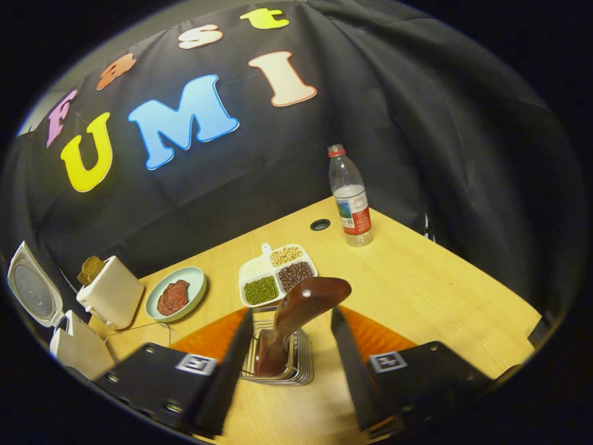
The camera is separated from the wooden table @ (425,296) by 23.1 centimetres.
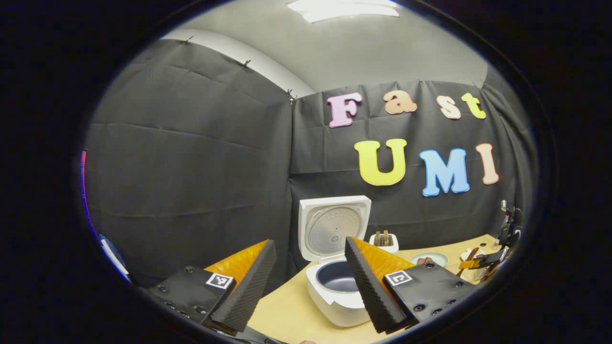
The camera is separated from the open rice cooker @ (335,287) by 40.6 centimetres.
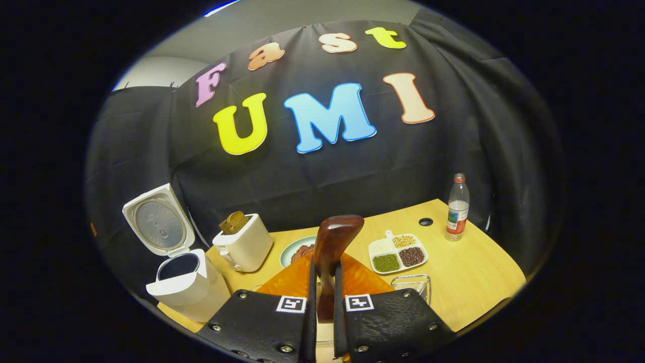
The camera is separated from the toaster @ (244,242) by 45.2 centimetres.
